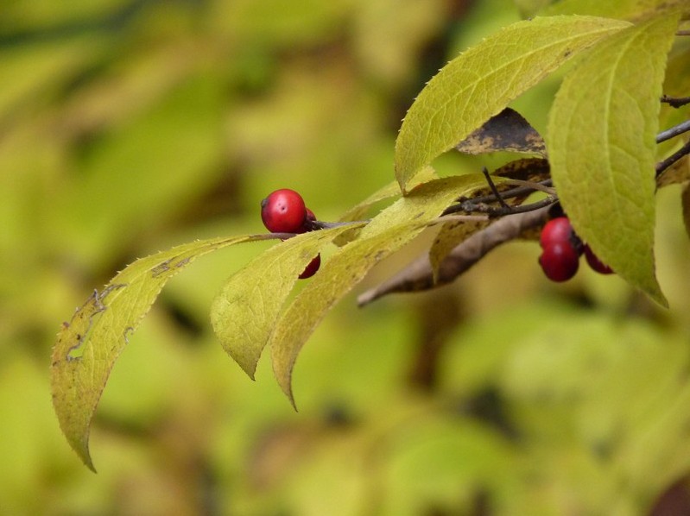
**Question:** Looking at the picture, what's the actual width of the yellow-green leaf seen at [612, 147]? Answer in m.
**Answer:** roughly 0.017 meters

